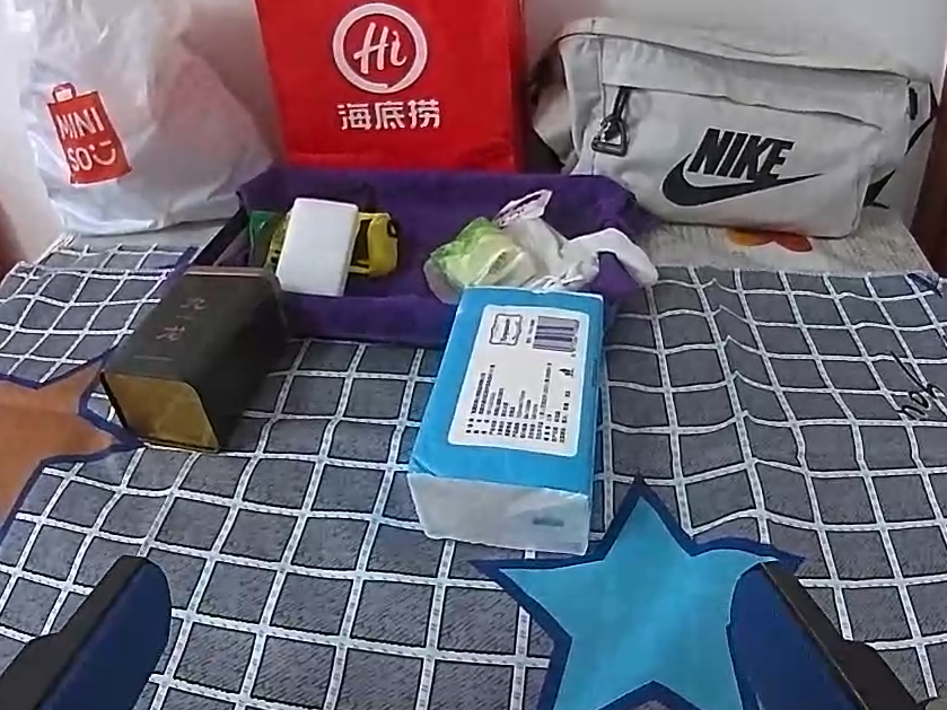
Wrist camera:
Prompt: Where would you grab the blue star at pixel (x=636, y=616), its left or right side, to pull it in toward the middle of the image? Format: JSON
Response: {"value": "left"}

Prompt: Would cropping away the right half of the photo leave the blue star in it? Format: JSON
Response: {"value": "no"}

